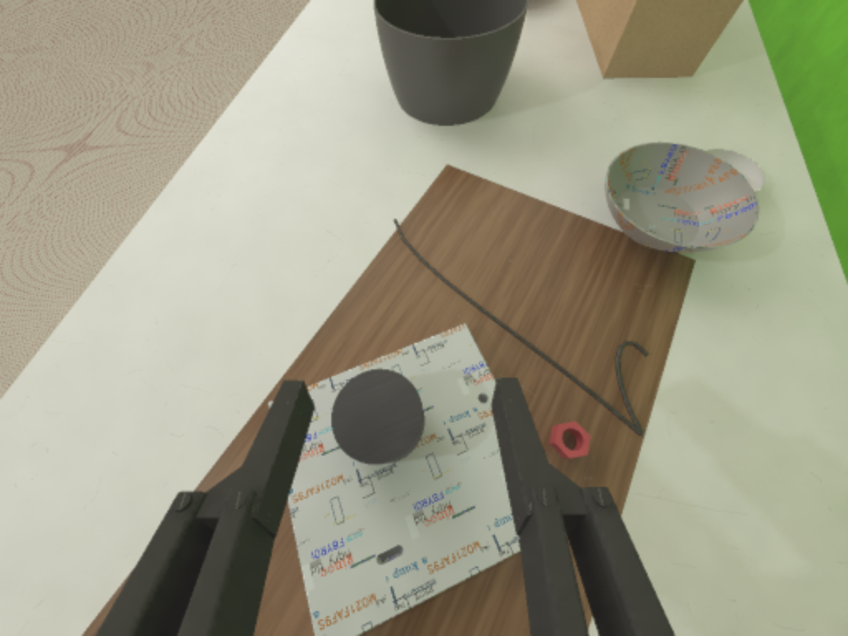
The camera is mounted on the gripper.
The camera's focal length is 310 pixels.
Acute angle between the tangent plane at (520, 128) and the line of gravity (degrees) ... 90°
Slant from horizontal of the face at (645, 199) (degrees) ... 0°
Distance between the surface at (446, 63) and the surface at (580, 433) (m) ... 0.304 metres
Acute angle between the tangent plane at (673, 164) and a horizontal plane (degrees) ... 55°
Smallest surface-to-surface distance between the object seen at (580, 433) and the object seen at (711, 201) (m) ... 0.138 metres
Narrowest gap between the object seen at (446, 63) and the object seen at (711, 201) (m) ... 0.133 metres
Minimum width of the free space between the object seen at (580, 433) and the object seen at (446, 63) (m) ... 0.293 metres
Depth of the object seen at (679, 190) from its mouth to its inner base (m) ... 0.027 metres
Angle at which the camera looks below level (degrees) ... 66°
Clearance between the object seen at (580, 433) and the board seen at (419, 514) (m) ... 0.016 metres
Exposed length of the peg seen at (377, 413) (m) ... 0.032 metres
